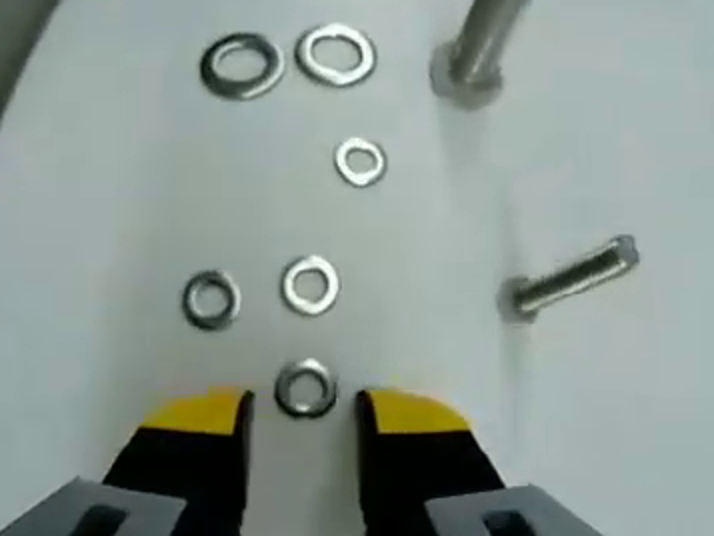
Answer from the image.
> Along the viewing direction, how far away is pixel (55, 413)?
about 11.2 cm
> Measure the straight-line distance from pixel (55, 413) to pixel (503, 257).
about 16.7 cm
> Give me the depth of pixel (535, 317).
about 14.6 cm
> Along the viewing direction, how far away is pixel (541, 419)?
about 13.7 cm
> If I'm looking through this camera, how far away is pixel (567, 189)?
about 16.2 cm
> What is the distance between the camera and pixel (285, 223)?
about 14.1 cm
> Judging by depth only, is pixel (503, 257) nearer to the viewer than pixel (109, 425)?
no
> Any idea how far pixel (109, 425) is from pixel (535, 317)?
about 15.0 cm
